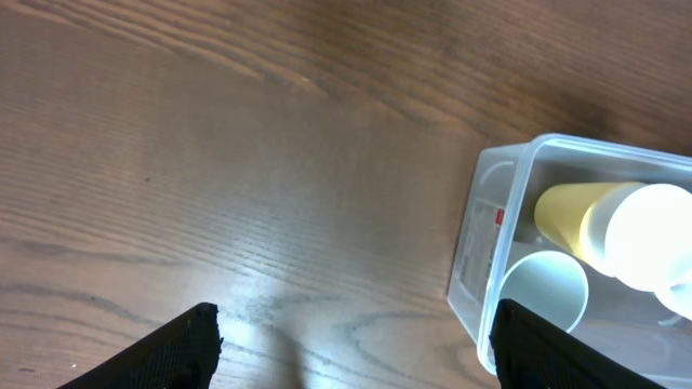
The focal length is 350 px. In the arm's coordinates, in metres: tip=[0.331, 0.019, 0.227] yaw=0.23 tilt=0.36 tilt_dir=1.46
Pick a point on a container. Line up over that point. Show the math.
Container: pixel (628, 325)
Going straight down, the gripper lands at: (315, 201)
Offset right in the image ~ 0.345 m
Offset up in the image ~ -0.140 m
Image right, in the arm's axes = (cos(yaw), sin(yaw)) = (cos(0.23), sin(0.23)) = (0.974, 0.228)
Image up, in the arm's axes = (-sin(yaw), cos(yaw)) = (-0.228, 0.974)
Move = offset right * image right + offset up * image up = 0.345 * (0.974, 0.228) + (-0.140) * (-0.228, 0.974) = (0.368, -0.058) m
Target = tip + move = (0.331, 0.019) + (0.368, -0.058) = (0.699, -0.039) m
Length of the move = sqrt(0.368**2 + (-0.058)**2) = 0.373 m
Lined up to begin with (within 0.02 m)? 0.373 >= 0.02, so no
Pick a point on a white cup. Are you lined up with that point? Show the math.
White cup: pixel (544, 281)
Going straight down, the gripper lands at: (315, 201)
Offset right in the image ~ 0.181 m
Offset up in the image ~ -0.056 m
Image right, in the arm's axes = (cos(yaw), sin(yaw)) = (cos(0.23), sin(0.23)) = (0.974, 0.228)
Image up, in the arm's axes = (-sin(yaw), cos(yaw)) = (-0.228, 0.974)
Move = offset right * image right + offset up * image up = 0.181 * (0.974, 0.228) + (-0.056) * (-0.228, 0.974) = (0.189, -0.013) m
Target = tip + move = (0.331, 0.019) + (0.189, -0.013) = (0.520, 0.006) m
Length of the move = sqrt(0.189**2 + (-0.013)**2) = 0.189 m
Lined up (within 0.02 m)? 0.189 >= 0.02, so no
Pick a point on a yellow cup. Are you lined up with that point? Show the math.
Yellow cup: pixel (568, 203)
Going straight down, the gripper lands at: (315, 201)
Offset right in the image ~ 0.209 m
Offset up in the image ~ 0.006 m
Image right, in the arm's axes = (cos(yaw), sin(yaw)) = (cos(0.23), sin(0.23)) = (0.974, 0.228)
Image up, in the arm's axes = (-sin(yaw), cos(yaw)) = (-0.228, 0.974)
Move = offset right * image right + offset up * image up = 0.209 * (0.974, 0.228) + 0.006 * (-0.228, 0.974) = (0.202, 0.053) m
Target = tip + move = (0.331, 0.019) + (0.202, 0.053) = (0.533, 0.072) m
Length of the move = sqrt(0.202**2 + 0.053**2) = 0.209 m
Lined up (within 0.02 m)? 0.209 >= 0.02, so no
